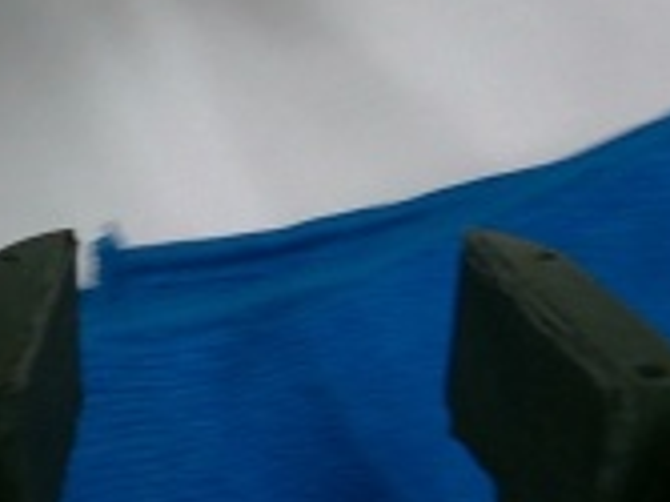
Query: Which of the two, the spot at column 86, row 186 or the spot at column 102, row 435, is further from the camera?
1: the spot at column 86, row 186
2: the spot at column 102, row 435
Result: 1
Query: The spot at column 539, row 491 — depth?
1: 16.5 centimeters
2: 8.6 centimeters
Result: 2
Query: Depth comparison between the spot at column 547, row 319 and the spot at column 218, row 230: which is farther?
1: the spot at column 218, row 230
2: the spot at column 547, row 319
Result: 1
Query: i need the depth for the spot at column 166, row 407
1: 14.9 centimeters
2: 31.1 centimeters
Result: 1
